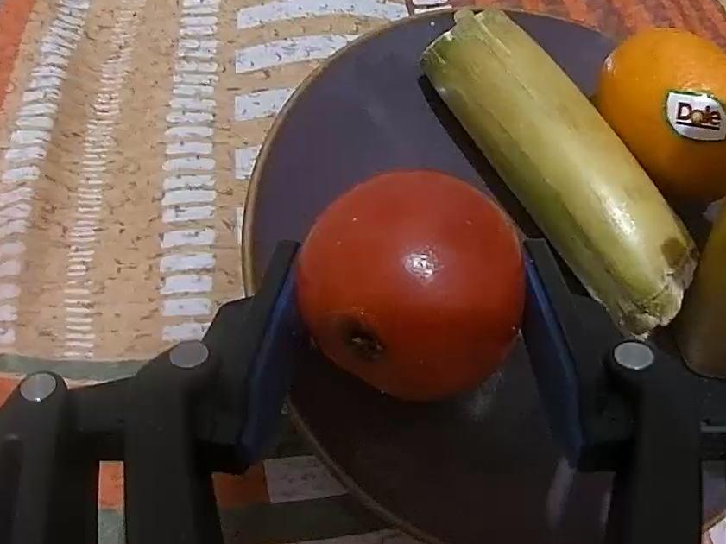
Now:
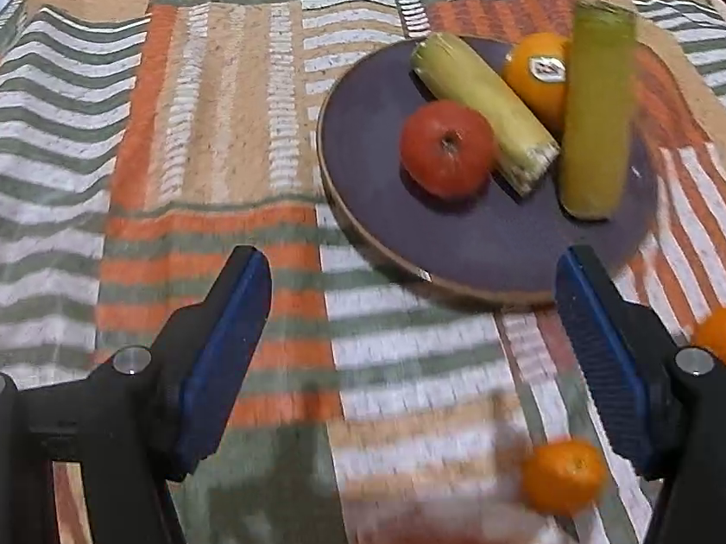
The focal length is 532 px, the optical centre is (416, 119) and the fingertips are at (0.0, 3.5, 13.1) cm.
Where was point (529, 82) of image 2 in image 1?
[661, 135]
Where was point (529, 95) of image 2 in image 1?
[653, 154]
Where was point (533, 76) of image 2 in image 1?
[670, 126]
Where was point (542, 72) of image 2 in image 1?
[687, 120]
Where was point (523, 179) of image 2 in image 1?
[641, 324]
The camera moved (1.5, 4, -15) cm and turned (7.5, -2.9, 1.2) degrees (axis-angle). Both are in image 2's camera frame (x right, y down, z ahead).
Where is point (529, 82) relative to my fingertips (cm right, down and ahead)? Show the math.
Same point in image 1: (661, 135)
Lens distortion: large, but it mostly cancels out here
Without the rotation = (661, 135) rotated by (-7.5, 2.9, -1.2) degrees = (699, 201)
Parallax in x = 699 - 529 = 170 px
Pixels from centre = 699 - 416 = 283 px
Depth = (focal length * move right - pixels from centre * move ahead) / parallax = (532 * 1.5 - 283 * (-15)) / 170 = (798 - (-4245)) / 170 = 5043 / 170 = 29.7 cm
Right of the camera = (x - centre x) * depth / focal length = (529 - 416) * 29.7 / 532 = 6.3 cm
Down from the camera = (y - centre y) * depth / focal length = (82 - 119) * 29.7 / 532 = -2.1 cm
Offset = (right, down, depth) - fingertips = (6.3, -2.1, 29.7) - (0.0, 3.5, 13.1) = (6.3, -5.6, 16.6) cm
Between the fingers? no
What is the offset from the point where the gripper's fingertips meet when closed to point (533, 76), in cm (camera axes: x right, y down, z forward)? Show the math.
Same point in image 1: (670, 126)
Lens distortion: large, but it mostly cancels out here
Without the rotation = (670, 126) rotated by (-7.5, 2.9, -1.2) degrees = (708, 191)
Parallax in x = 708 - 533 = 175 px
Pixels from centre = 708 - 416 = 292 px
Depth = (focal length * move right - pixels from centre * move ahead) / parallax = (532 * 1.5 - 292 * (-15)) / 175 = (798 - (-4380)) / 175 = 5178 / 175 = 29.6 cm
Right of the camera = (x - centre x) * depth / focal length = (533 - 416) * 29.6 / 532 = 6.5 cm
Down from the camera = (y - centre y) * depth / focal length = (76 - 119) * 29.6 / 532 = -2.4 cm
Offset = (right, down, depth) - fingertips = (6.5, -2.4, 29.6) - (0.0, 3.5, 13.1) = (6.5, -5.9, 16.5) cm
Between the fingers? no
